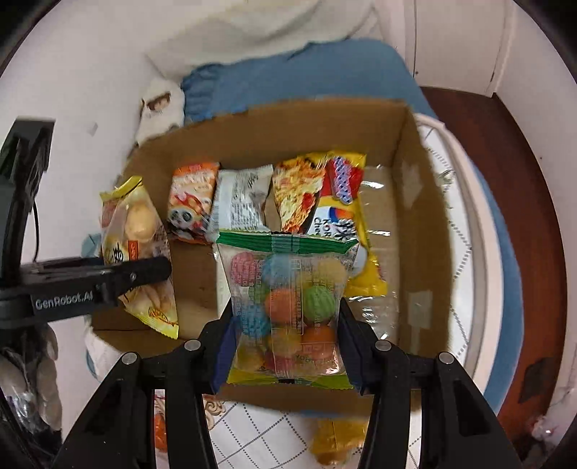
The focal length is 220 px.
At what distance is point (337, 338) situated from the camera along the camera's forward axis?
0.308 feet

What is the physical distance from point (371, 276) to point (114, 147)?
1362 mm

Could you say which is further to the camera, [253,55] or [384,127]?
[253,55]

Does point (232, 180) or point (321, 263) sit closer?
point (321, 263)

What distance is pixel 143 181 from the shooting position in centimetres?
25.4

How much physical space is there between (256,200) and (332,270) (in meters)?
0.175

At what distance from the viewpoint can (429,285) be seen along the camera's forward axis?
14.1 cm

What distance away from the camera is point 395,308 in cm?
20.3

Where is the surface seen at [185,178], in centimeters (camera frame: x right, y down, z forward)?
(-14.2, -9.4, 27.8)

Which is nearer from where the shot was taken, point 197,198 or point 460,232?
point 460,232

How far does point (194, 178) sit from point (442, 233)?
289 mm

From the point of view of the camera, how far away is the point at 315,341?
0.092 metres

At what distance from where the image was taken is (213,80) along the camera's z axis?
1030mm

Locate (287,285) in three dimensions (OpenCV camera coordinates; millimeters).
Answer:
(0, 18, 95)

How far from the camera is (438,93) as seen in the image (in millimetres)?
1139

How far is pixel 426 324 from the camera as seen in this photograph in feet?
0.443

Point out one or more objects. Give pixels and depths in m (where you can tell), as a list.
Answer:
- biscuit bag (137,249): 0.149 m
- box (418,224): 0.168 m
- wooden floor (505,180)

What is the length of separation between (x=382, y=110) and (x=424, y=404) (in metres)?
0.224
